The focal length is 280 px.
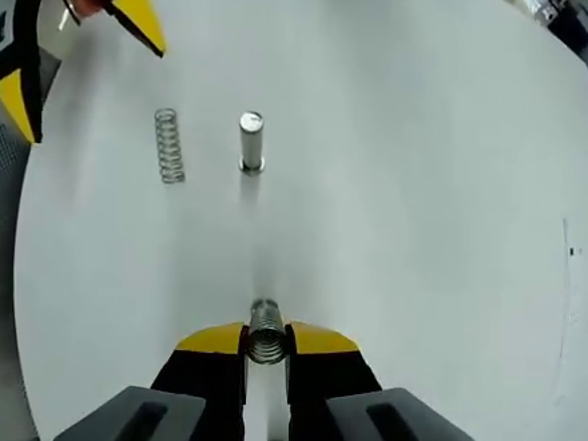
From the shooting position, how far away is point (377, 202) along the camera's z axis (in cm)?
18.8

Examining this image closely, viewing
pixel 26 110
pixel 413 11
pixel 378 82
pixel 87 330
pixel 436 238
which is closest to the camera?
pixel 26 110

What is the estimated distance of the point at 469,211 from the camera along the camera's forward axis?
0.657 ft

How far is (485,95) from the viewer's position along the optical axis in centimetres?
23.5

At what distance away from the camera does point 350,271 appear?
0.176m

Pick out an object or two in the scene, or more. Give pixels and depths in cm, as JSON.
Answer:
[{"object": "spring", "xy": [269, 345], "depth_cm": 10.8}]

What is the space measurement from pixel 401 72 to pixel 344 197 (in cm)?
13.7

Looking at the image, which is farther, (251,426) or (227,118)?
(227,118)

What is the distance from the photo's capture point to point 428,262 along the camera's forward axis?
7.31 inches

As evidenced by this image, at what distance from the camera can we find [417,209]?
0.192 metres

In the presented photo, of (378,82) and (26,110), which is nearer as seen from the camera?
(26,110)

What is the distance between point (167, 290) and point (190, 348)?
8.2cm

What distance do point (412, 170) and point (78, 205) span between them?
24.5 centimetres

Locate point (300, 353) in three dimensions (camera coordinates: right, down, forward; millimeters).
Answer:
(3, 43, 84)

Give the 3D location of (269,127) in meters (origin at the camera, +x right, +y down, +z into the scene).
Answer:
(-0.016, -0.064, 0.187)

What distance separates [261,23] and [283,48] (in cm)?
3.9

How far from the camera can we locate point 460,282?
0.614ft

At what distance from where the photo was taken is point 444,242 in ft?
0.626
